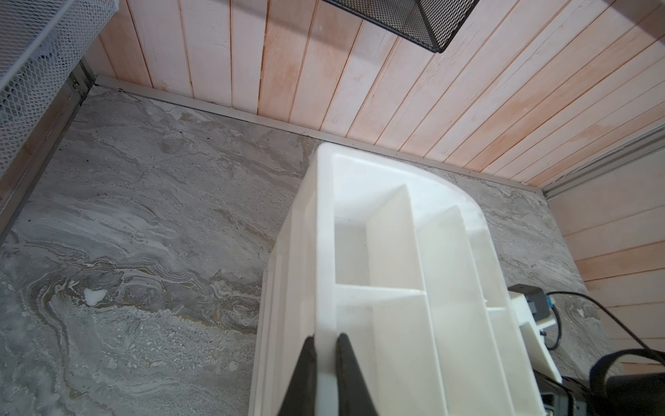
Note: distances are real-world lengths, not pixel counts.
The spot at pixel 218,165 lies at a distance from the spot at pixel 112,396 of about 29.4 centimeters.
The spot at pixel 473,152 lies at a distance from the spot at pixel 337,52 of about 42.2 centimeters.
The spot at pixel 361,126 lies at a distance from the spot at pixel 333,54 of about 15.6 centimeters.
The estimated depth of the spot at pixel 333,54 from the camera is 39.3 centimeters.
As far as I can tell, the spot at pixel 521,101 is 47.8 centimeters from the camera.
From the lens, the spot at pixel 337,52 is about 39.2 centimeters away.
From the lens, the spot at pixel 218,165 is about 38.7 centimeters away.
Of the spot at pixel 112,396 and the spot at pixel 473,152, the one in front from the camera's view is the spot at pixel 112,396.
